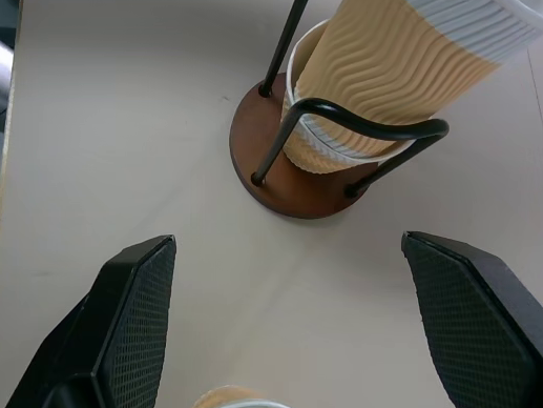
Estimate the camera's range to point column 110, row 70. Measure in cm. 26.9 centimetres
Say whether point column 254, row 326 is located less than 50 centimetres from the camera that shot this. Yes
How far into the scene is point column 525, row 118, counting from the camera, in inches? 13.6 inches
